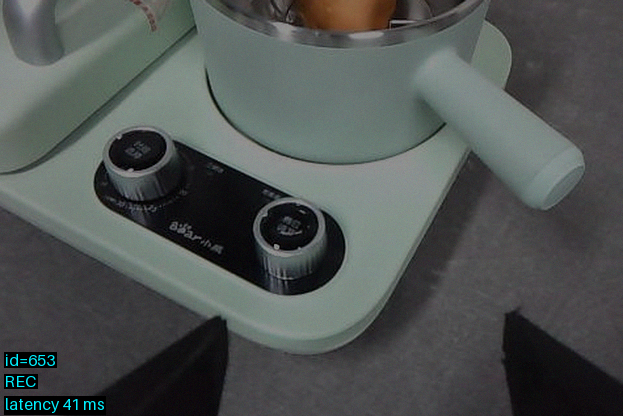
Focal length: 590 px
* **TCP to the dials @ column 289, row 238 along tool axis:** 14 cm
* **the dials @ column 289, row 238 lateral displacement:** left: 3 cm
